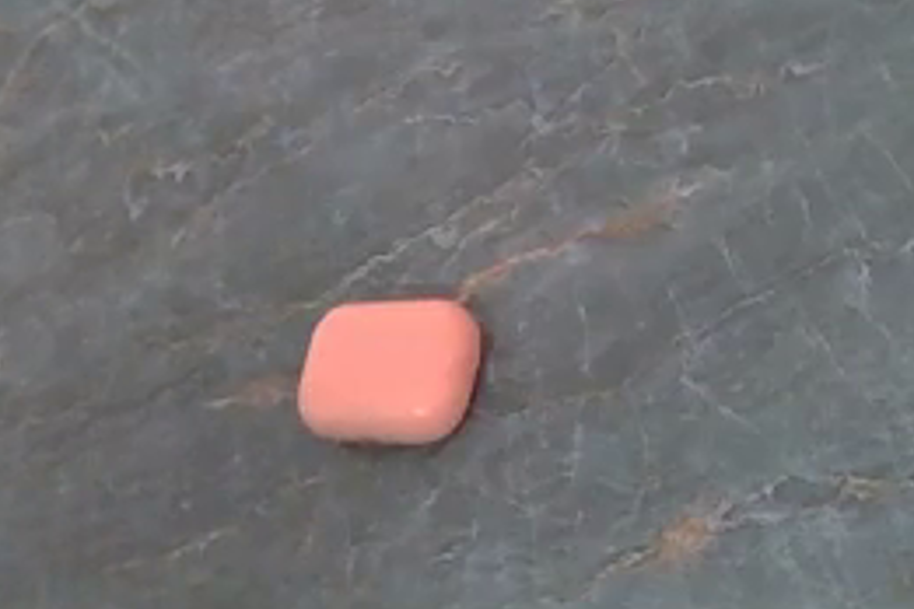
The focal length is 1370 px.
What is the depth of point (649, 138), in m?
0.42
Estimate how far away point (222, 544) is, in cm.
44.5
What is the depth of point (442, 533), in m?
0.40
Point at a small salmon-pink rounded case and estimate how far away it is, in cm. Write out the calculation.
Position in the image: (390, 365)
Edge pixels: (390, 302), (390, 442)
Size in the image = 442 - 302 = 140 px
Real size ≈ 4.3 cm
Depth = focal length * real size / size in the image = 1370 * 4.3 / 140 = 42.1 cm
